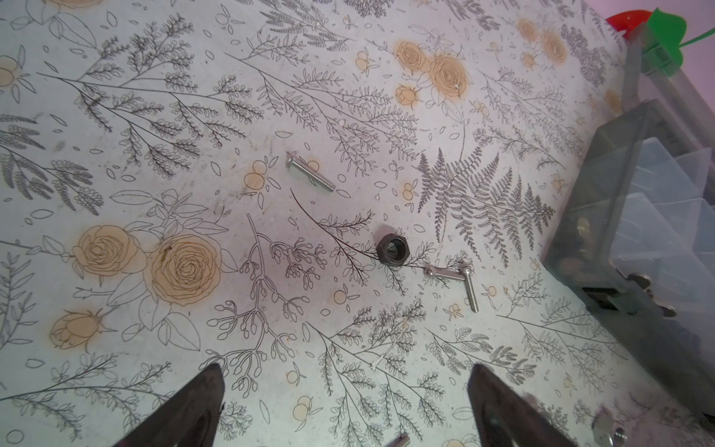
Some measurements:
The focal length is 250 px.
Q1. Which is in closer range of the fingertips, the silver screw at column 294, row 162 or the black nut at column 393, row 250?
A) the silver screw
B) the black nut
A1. B

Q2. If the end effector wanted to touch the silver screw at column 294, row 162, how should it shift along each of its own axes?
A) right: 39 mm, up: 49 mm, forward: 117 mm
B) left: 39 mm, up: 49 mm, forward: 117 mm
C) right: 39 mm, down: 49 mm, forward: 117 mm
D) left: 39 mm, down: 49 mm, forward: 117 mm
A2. B

